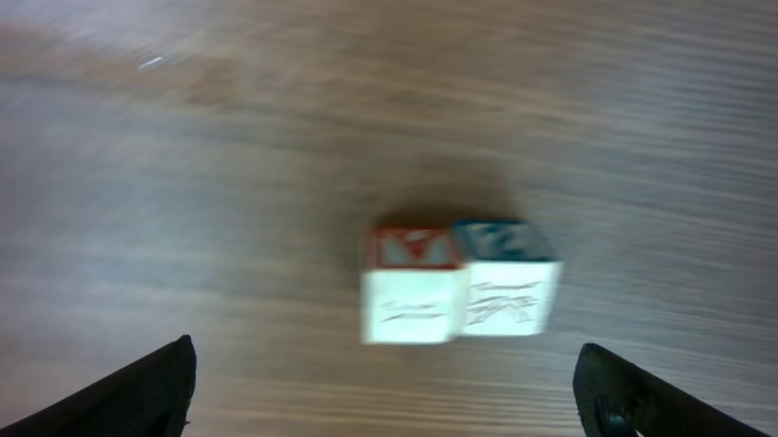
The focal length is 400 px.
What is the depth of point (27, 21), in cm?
11.4
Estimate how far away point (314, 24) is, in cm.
11.7
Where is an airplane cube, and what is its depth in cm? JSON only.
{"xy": [514, 267], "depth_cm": 12.4}
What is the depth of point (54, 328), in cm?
16.5
